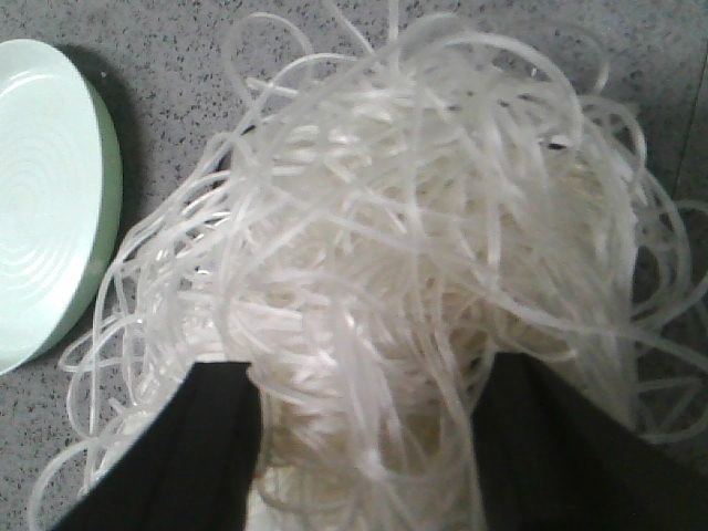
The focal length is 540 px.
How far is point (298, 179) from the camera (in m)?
0.128
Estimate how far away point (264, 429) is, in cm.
10.9
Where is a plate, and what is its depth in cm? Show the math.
Position in the image: (60, 155)
Opposite edges: (60, 53), (60, 339)
Size in the image = 339 - 53 = 286 px
Real size: about 14.3 cm
Distance = focal length * real size / size in the image = 540 * 14.3 / 286 = 27.0 cm
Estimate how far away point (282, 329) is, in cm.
11.7
